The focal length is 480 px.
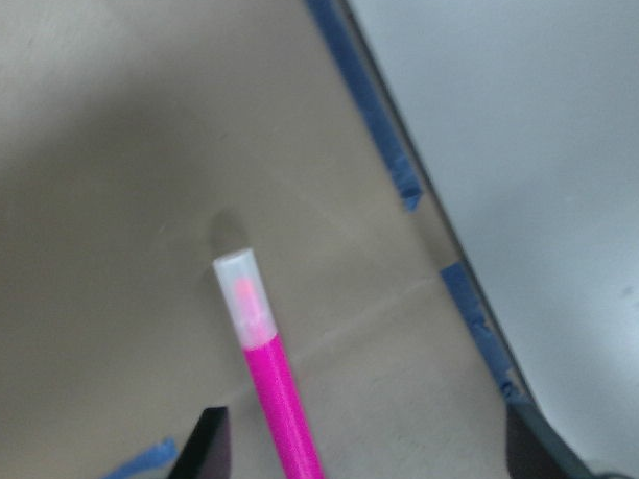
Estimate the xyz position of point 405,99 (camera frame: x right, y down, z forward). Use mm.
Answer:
(33, -54, 186)

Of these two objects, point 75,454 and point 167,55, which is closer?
point 167,55

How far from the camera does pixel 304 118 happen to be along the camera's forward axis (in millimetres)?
189

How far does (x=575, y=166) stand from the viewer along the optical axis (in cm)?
20.0

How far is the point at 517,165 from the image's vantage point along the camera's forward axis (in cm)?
19.7

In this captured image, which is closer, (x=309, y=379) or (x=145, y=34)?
(x=145, y=34)

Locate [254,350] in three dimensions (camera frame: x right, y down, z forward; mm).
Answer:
(-26, 44, 193)

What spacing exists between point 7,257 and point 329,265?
12.2 centimetres

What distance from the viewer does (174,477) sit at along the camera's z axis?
11.0 centimetres

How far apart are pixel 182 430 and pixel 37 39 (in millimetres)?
160

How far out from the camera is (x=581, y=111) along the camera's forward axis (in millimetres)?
196

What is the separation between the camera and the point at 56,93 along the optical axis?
17.5 cm

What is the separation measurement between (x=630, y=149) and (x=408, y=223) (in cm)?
9.9

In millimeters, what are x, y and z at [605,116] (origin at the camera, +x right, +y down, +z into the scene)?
(118, -51, 198)

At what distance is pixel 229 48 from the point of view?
18.0cm

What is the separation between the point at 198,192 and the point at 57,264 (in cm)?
6.0

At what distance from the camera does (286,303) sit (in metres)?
0.201

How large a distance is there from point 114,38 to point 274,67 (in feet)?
0.188

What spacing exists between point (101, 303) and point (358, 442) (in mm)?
125

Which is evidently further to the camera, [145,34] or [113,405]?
[113,405]

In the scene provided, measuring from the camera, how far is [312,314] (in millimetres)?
204
